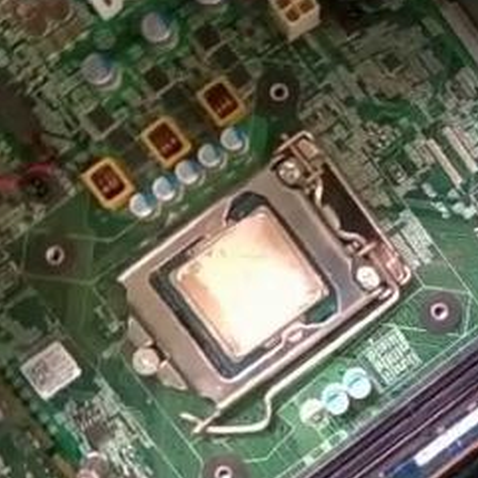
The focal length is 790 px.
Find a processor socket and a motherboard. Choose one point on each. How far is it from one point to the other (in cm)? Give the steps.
Processor socket: pixel (278, 274), depth ~ 21.1 cm
Motherboard: pixel (151, 235), depth ~ 21.2 cm
Offset in the image plane ~ 3.6 cm
Depth offset = 21.2 - 21.1 = 0.1 cm
Total distance = sqrt(offset in the image plane**2 + depth offset**2) = sqrt(3.6**2 + 0.1**2) = 3.6 cm
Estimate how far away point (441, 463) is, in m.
0.196
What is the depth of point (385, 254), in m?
0.217
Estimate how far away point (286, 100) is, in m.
0.214
